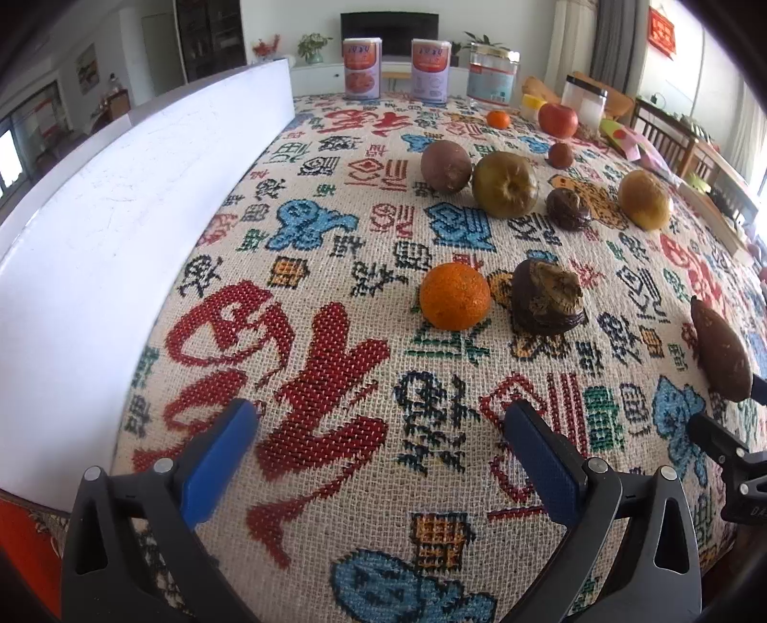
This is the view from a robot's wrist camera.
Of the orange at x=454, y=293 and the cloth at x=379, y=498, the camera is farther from the orange.
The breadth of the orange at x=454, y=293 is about 32 millimetres.
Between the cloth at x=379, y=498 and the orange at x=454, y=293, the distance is 87 millimetres.
